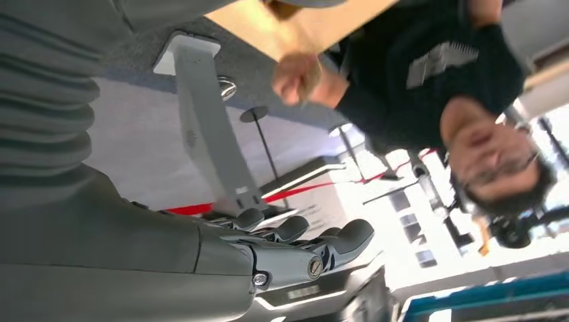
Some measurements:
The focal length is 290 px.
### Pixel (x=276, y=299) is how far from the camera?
19.3 feet

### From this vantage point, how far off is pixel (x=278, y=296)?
19.3 feet

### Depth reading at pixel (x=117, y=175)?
9.5 feet

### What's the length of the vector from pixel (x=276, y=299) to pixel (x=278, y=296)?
0.2 feet

